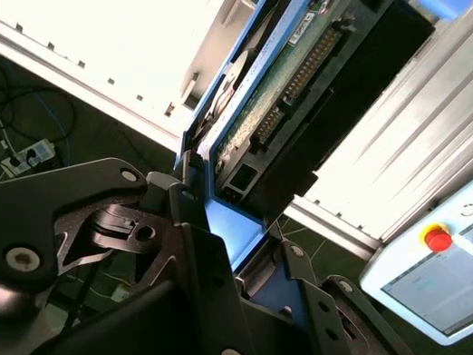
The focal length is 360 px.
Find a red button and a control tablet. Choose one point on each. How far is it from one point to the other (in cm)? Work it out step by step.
Red button: at (437, 238), depth ≈ 45.4 cm
Control tablet: at (435, 272), depth ≈ 50.4 cm
Difference across the image ≈ 6.2 cm
Depth difference = 50.4 - 45.4 = 5.0 cm
Total distance = √(difference across the image² + depth difference²) = √(6.2² + 5.0²) = 8.0 cm
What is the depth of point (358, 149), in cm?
45.6
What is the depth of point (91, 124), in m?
1.30
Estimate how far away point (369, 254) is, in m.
0.54
